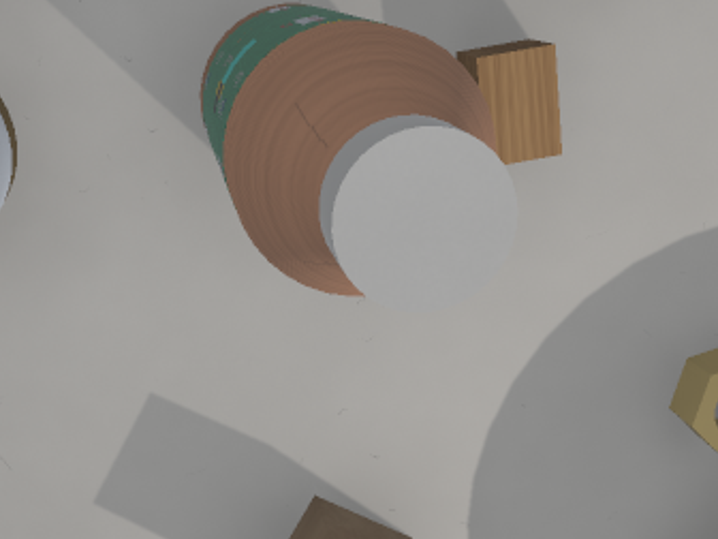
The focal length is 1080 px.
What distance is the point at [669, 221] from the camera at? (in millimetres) Approx. 364 millimetres
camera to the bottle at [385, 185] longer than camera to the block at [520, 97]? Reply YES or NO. NO
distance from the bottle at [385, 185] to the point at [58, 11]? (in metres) Approx. 0.177 metres
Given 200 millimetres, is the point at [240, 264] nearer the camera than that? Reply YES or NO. NO
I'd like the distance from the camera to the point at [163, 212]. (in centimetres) Approx. 33.1 centimetres
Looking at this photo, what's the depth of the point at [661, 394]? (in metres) Approx. 0.380 metres
